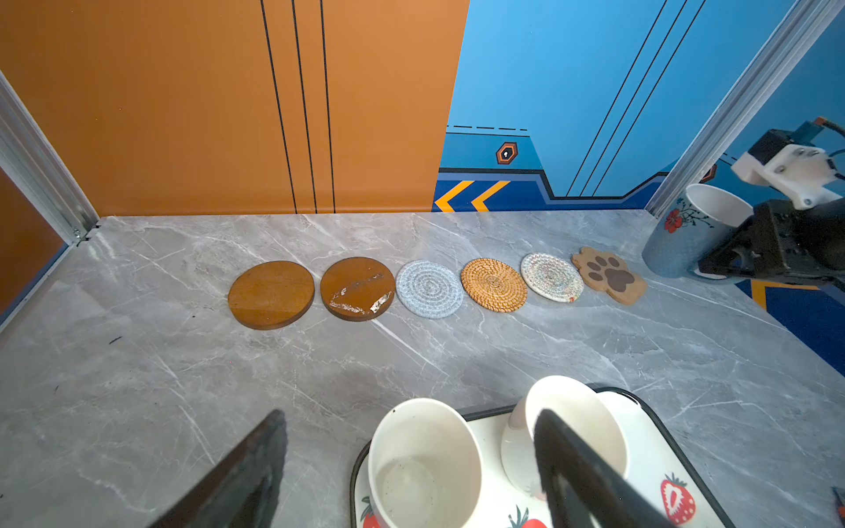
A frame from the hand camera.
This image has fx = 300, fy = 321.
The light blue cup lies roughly 0.449 m from the fingertips.
